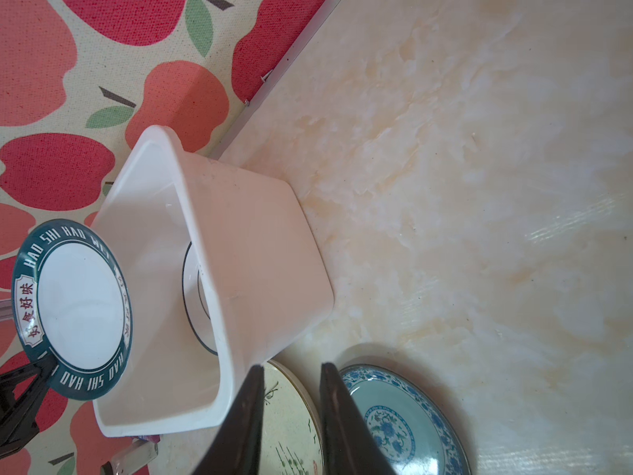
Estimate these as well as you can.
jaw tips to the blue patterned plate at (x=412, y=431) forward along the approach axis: 4in
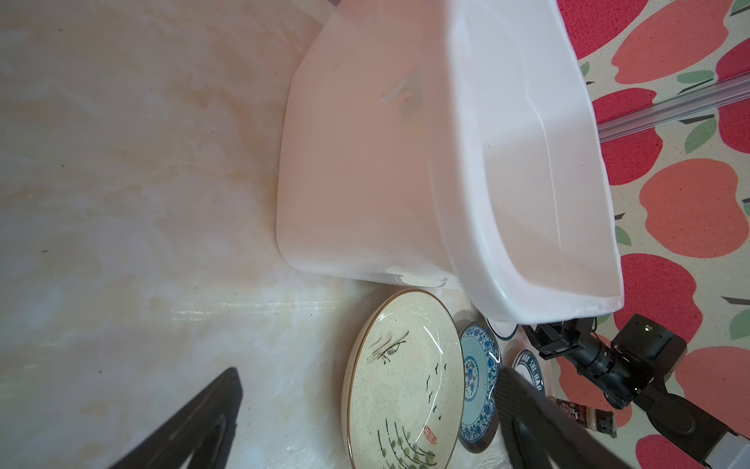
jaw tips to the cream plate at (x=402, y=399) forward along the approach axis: 4in
